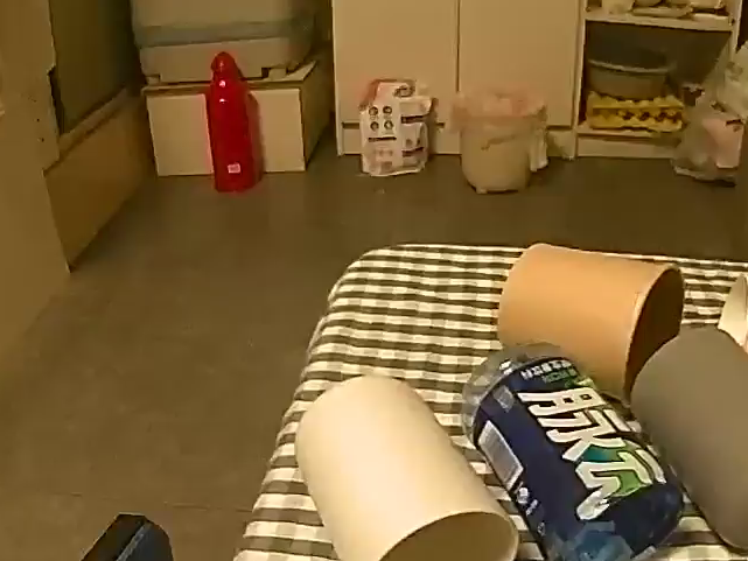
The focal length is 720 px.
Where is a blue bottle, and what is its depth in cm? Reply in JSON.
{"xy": [591, 488], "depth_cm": 27.8}
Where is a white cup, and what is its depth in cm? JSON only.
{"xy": [409, 477], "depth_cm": 27.7}
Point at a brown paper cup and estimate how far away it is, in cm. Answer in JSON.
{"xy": [609, 314], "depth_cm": 37.6}
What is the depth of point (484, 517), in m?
0.28
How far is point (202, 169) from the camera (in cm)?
198.3
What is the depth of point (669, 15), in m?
1.94
